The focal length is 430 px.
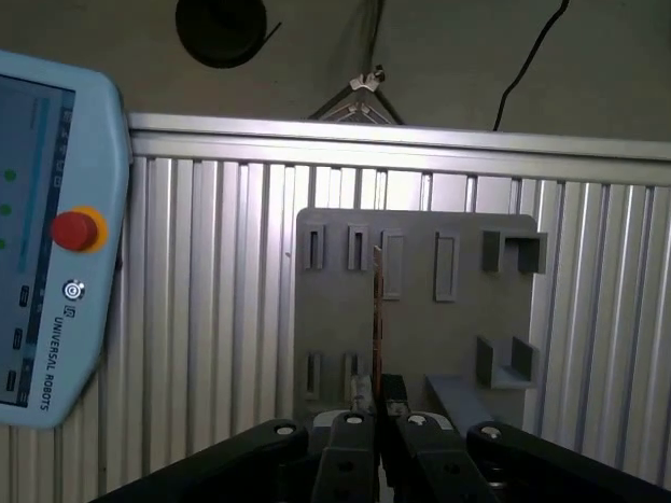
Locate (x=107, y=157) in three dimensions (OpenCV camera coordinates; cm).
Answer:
(-17.8, -7.3, 33.3)

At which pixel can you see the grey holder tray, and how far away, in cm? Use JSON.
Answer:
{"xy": [339, 307], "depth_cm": 36.6}

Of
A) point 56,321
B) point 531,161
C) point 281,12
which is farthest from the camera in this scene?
point 281,12

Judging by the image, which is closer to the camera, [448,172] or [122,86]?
[448,172]

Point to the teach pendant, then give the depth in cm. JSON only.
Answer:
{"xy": [44, 241], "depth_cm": 33.9}

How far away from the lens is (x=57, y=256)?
33.5 cm

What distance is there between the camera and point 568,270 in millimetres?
374

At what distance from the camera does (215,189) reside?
0.367 metres

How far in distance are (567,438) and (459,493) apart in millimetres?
379

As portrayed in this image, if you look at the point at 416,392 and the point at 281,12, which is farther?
the point at 281,12

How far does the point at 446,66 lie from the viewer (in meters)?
1.136

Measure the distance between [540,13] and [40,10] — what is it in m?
1.335

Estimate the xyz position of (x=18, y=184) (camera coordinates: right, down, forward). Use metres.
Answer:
(-0.250, -0.053, 0.336)

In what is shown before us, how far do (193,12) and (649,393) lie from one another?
1.233 meters

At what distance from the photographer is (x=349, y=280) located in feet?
1.194

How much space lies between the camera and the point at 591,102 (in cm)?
114.5

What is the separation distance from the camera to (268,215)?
0.369 metres

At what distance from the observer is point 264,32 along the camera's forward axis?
113.3 centimetres

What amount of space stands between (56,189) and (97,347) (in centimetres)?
13.1
